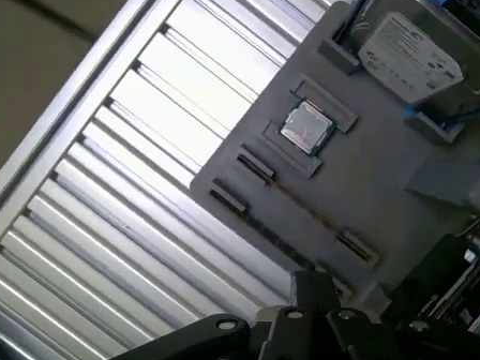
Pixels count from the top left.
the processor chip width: 0.035 m
